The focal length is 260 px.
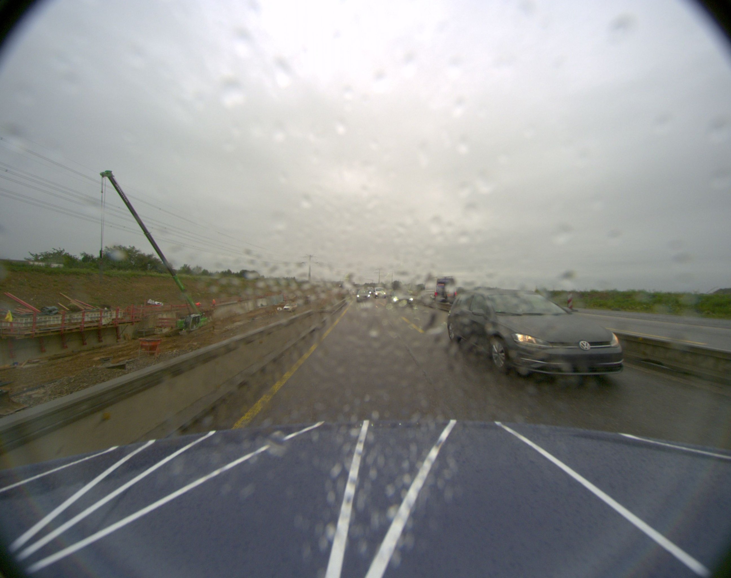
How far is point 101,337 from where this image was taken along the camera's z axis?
98.4ft

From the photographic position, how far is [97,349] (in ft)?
93.5

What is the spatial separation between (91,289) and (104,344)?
11.4 m

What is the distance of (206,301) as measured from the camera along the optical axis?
54.1 meters

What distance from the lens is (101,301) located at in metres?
34.5

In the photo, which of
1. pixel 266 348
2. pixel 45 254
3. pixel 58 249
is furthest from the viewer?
pixel 58 249

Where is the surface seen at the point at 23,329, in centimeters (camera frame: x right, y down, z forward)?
(-3094, 338, 2311)

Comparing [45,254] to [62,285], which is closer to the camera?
[62,285]

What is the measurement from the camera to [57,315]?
28010 millimetres

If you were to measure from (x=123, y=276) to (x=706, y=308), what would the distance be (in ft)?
221

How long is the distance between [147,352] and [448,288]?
2571cm

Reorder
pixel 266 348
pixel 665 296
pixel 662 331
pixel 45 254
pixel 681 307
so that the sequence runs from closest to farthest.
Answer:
pixel 266 348, pixel 662 331, pixel 681 307, pixel 665 296, pixel 45 254

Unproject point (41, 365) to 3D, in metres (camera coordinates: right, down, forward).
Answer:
(-29.74, 6.68, 23.46)

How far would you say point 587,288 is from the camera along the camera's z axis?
26420 mm

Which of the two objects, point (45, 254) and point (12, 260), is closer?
point (12, 260)

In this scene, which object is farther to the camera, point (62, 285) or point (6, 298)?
point (62, 285)

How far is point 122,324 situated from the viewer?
30688mm

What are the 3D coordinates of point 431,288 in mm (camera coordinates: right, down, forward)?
(6052, -332, 24018)

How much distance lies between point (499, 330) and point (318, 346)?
16.5 feet

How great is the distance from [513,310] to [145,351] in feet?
90.9

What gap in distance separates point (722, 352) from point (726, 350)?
349 millimetres

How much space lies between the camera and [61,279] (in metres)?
34.2

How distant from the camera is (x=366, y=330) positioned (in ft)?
34.4
